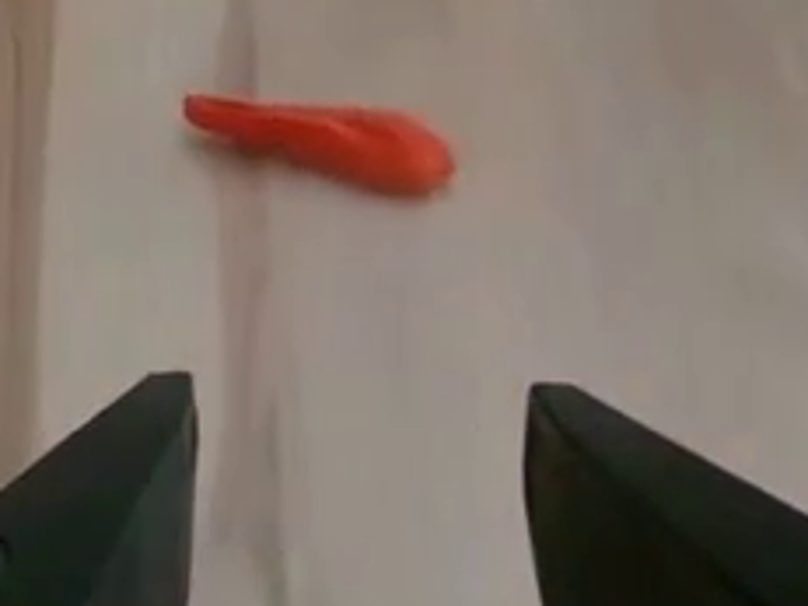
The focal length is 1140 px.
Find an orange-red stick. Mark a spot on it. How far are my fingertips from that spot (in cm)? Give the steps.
Where the fingertips would meet: at (376, 418), depth ~ 10.9 cm
Orange-red stick: at (365, 145), depth ~ 23.7 cm
Forward = object depth - fingertip depth = 23.7 - 10.9 = 12.8 cm
Right of the fingertips ~ 1.0 cm
Down from the fingertips ~ -3.5 cm
Distance = sqrt(forward**2 + right**2 + down**2) = sqrt(12.8**2 + 1.0**2 + (-3.5)**2) = 13.3 cm
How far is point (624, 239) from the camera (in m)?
0.233
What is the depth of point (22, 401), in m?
0.224
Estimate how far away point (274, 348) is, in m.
0.226
